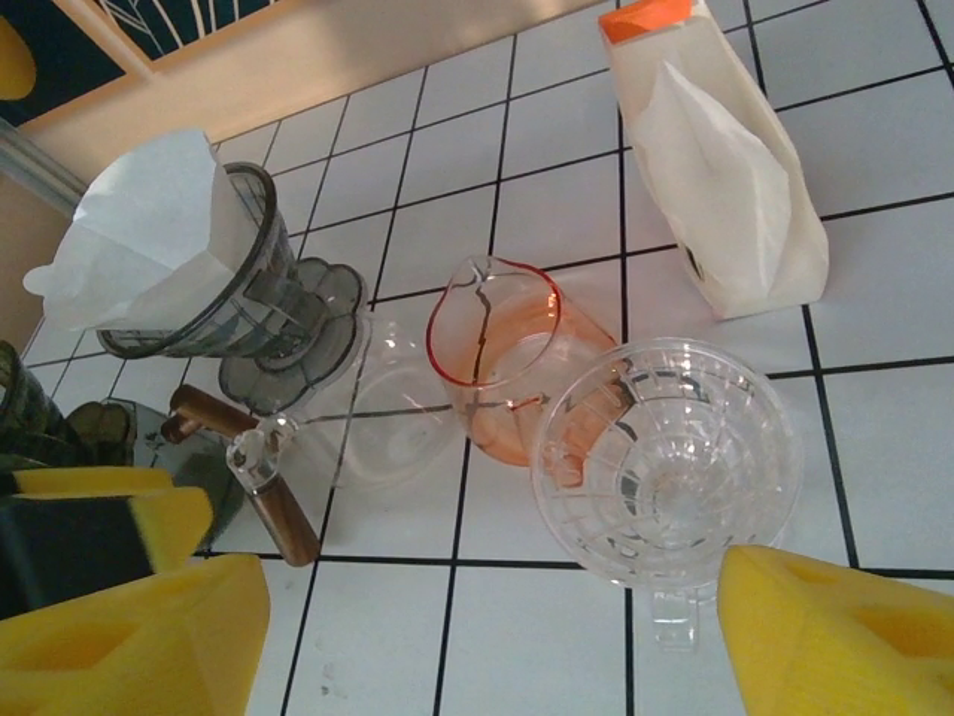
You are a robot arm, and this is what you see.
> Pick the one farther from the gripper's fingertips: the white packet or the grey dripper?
The white packet
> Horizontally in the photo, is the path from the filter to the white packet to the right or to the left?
Right
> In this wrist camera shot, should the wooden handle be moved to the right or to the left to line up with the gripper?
Right
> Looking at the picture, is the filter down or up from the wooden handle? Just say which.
Up
